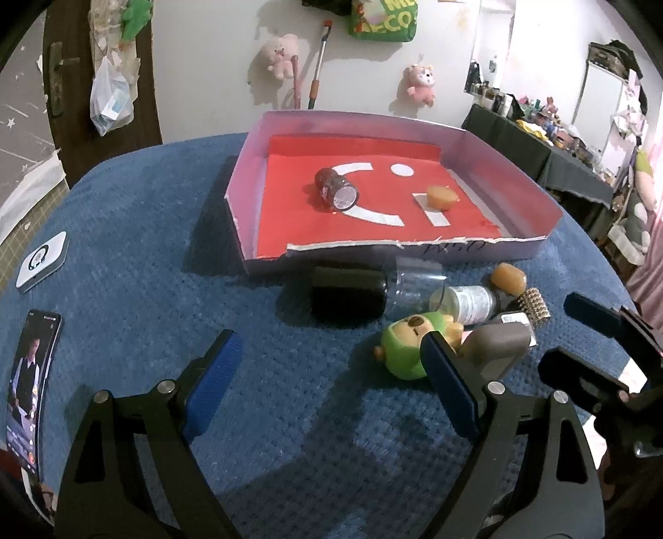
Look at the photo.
Query: What's the distance from my viewpoint to point column 468, row 139? Use cm.
Result: 32.1 centimetres
Query: Okay, point column 256, row 310 versus point column 218, row 241: which one's closer to the camera?
Result: point column 256, row 310
Query: What's the distance from my viewpoint to point column 312, row 119? Use cm.
Result: 29.7 centimetres
Query: Where along the depth axis is point column 403, row 136, counting from the camera? Use cm.
Result: 32.8 centimetres
Query: For this image, determine the depth of point column 380, row 303. Use cm.
Result: 14.9 centimetres
Query: What's the depth of point column 282, row 134 in this frame? Use cm.
Result: 30.5 centimetres
